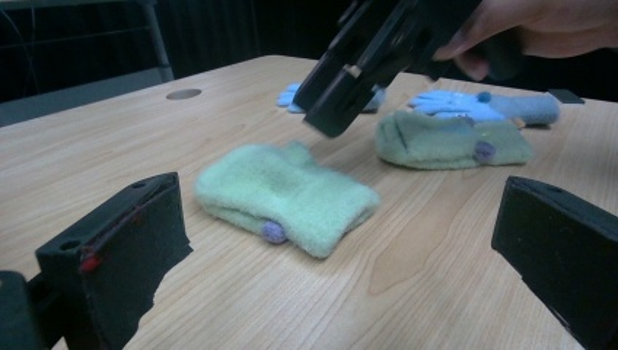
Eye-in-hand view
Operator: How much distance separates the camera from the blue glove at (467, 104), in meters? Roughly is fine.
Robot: Looks like 0.33 meters.
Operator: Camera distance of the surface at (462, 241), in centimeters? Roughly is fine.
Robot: Depth: 18 centimeters.
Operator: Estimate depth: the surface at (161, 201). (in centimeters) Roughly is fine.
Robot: It's roughly 8 centimeters from the lens.
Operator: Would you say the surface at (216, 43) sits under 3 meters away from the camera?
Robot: yes
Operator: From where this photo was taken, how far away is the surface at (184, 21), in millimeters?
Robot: Maybe 1554 millimeters.
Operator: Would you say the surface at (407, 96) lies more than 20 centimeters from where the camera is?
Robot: yes
